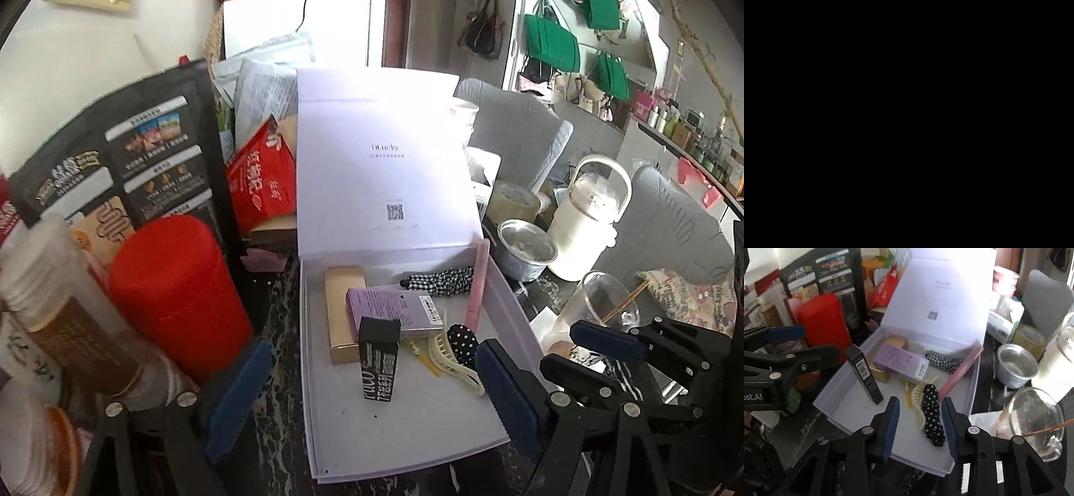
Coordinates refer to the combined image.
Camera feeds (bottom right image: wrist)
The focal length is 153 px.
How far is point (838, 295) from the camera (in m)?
0.310
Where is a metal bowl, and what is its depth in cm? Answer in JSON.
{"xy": [1017, 365], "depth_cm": 29.9}
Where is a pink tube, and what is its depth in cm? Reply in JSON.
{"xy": [961, 370], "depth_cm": 25.2}
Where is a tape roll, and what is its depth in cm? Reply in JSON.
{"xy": [1030, 338], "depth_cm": 33.2}
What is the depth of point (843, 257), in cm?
26.5
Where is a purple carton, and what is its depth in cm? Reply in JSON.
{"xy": [899, 362], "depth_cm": 25.8}
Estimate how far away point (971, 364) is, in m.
0.255
